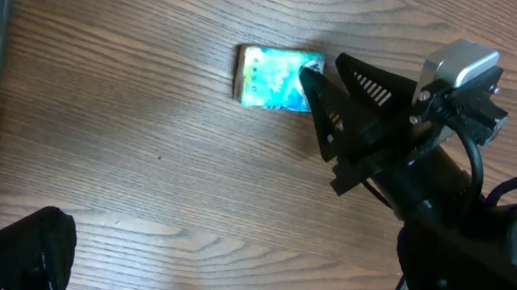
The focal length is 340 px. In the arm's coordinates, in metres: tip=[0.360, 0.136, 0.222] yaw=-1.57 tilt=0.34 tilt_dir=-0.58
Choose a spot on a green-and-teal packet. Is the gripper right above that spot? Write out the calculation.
Green-and-teal packet: at (268, 87)
Going straight down, the gripper lands at: (184, 101)
Gap right in the picture ≈ 0.071 m
Gap up in the picture ≈ 0.017 m
Picture right, in the arm's axes = (cos(yaw), sin(yaw)) = (cos(-1.57), sin(-1.57)) = (0.001, -1.000)
Picture up, in the arm's axes = (-sin(yaw), cos(yaw)) = (1.000, 0.001)
Move = gap right · picture right + gap up · picture up = 0.071 · (0.001, -1.000) + 0.017 · (1.000, 0.001) = (0.017, -0.071) m
New position = tip + move = (0.360, 0.136) + (0.017, -0.071) = (0.377, 0.065) m
Length of the move = √(0.017² + (-0.071)²) = 0.073 m
Lined up (within 0.02 m)? 0.073 ≥ 0.02, so no
